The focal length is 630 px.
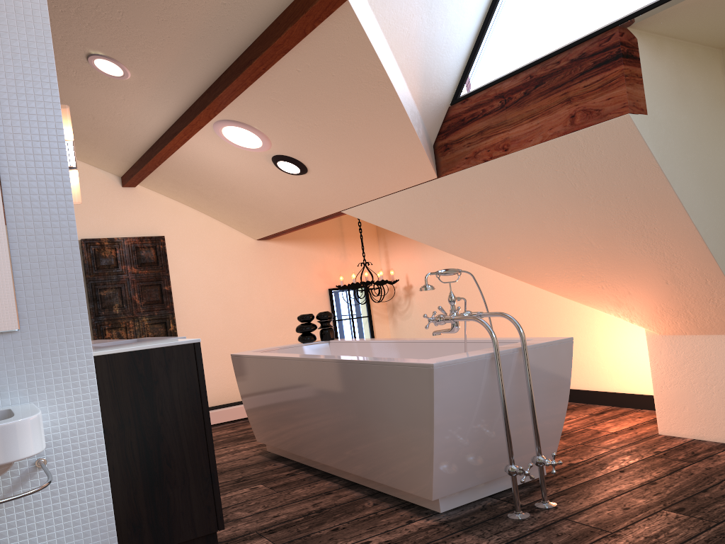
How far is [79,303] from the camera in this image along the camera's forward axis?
169 cm

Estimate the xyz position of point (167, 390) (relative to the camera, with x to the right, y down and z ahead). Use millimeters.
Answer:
(-634, 304, 2040)

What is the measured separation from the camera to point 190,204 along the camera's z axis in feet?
17.6

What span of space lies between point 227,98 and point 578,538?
2.63m

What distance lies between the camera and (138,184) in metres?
5.09

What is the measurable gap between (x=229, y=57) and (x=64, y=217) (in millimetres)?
1631

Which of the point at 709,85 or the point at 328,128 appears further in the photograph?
the point at 328,128

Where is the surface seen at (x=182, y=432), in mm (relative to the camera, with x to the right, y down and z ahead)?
(-592, 445, 2062)

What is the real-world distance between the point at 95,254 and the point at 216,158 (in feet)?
4.70

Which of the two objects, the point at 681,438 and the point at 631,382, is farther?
the point at 631,382

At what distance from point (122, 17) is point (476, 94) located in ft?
5.77

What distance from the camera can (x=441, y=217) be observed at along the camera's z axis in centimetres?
379

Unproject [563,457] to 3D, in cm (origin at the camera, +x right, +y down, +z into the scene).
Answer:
(104, 82, 323)

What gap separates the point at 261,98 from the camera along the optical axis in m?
3.31

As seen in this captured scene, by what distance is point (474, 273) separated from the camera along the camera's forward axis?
17.4 ft

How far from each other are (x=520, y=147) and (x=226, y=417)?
11.0ft

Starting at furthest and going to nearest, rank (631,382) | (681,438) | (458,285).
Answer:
1. (458,285)
2. (631,382)
3. (681,438)

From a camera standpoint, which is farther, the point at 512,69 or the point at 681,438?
the point at 681,438

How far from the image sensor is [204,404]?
2106 mm

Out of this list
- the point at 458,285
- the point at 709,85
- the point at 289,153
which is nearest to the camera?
the point at 709,85

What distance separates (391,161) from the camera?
3.55 meters

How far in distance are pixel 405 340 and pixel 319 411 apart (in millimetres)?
751

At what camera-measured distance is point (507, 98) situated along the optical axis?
3.08m
